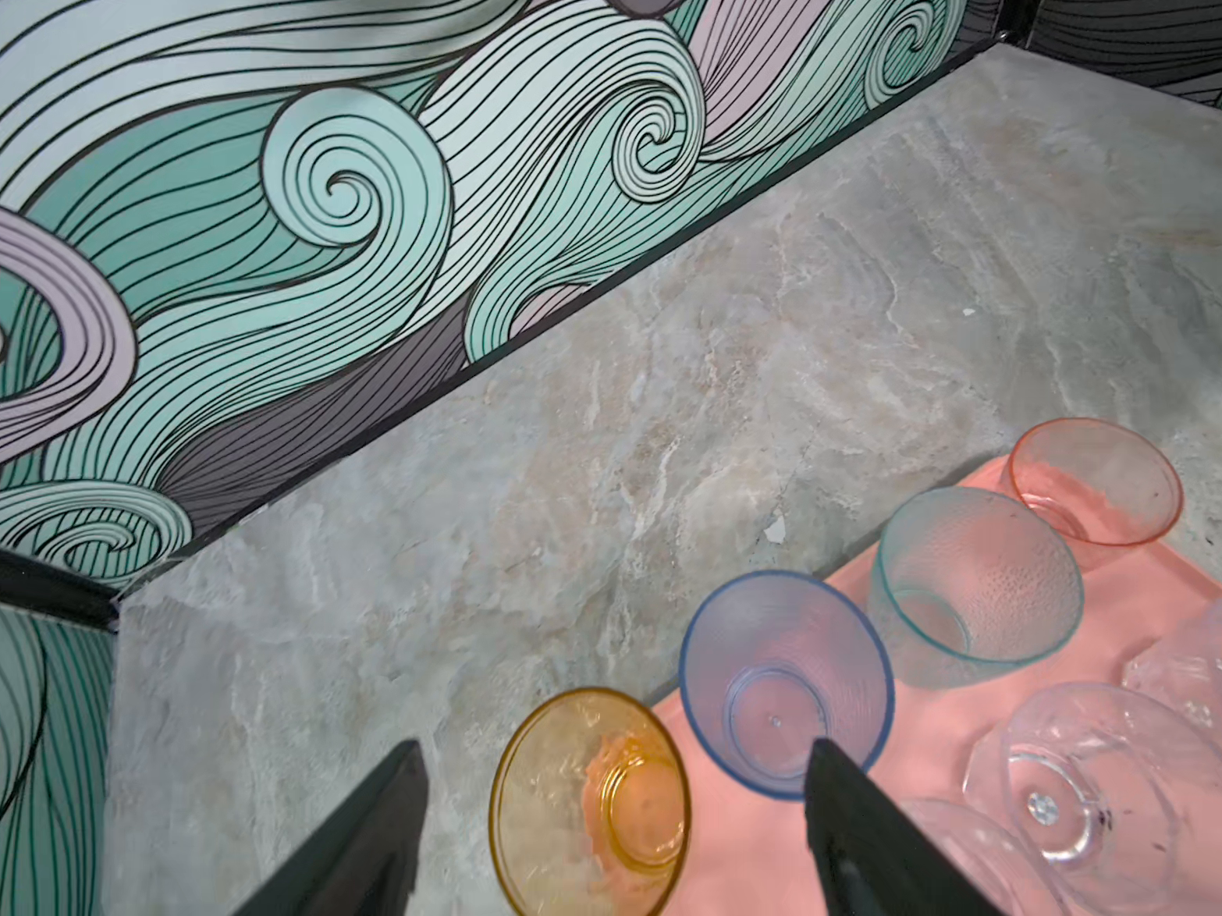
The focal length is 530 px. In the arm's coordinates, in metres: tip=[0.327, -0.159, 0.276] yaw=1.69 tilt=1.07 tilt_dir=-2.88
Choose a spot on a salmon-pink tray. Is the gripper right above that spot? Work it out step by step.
Salmon-pink tray: at (747, 871)
Going straight down, the gripper lands at: (731, 804)
Gap right in the picture ~ 0.004 m
Gap up in the picture ~ -0.031 m
Picture right, in the arm's axes = (cos(yaw), sin(yaw)) = (cos(1.69), sin(1.69)) = (-0.119, 0.993)
Picture up, in the arm's axes = (-sin(yaw), cos(yaw)) = (-0.993, -0.119)
Move = gap right * picture right + gap up * picture up = 0.004 * (-0.119, 0.993) + (-0.031) * (-0.993, -0.119) = (0.030, 0.008) m
New position = tip + move = (0.327, -0.159) + (0.030, 0.008) = (0.357, -0.151) m
Length of the move = sqrt(0.030**2 + 0.008**2) = 0.031 m
Lined up (within 0.02 m)? 0.031 >= 0.02, so no
